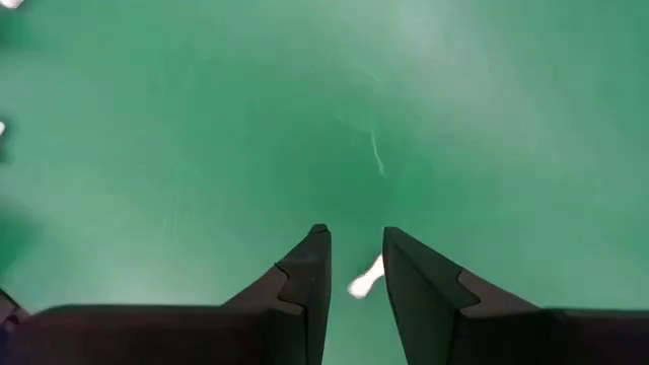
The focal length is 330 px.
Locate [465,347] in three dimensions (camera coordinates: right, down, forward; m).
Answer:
(0.023, 0.027, 0.054)

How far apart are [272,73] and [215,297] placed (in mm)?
125

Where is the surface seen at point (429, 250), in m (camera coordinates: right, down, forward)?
(0.026, 0.017, 0.083)

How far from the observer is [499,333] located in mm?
45

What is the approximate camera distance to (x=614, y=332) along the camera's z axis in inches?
1.32

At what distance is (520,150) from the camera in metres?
0.141

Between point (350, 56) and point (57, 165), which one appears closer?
point (350, 56)

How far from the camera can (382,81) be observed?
0.147 metres

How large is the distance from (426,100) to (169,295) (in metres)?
0.175

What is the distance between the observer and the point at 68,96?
7.06 inches

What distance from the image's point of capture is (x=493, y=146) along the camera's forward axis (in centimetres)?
14.3

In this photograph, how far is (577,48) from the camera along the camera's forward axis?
0.432ft

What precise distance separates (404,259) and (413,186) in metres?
0.076

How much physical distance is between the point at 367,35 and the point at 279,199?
0.087 metres

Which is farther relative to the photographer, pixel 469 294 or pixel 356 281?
pixel 356 281

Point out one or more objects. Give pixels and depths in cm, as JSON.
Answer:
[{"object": "white stick", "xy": [365, 276], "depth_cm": 16.4}]

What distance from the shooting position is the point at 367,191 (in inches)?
6.12

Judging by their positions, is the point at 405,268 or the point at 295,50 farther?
the point at 295,50
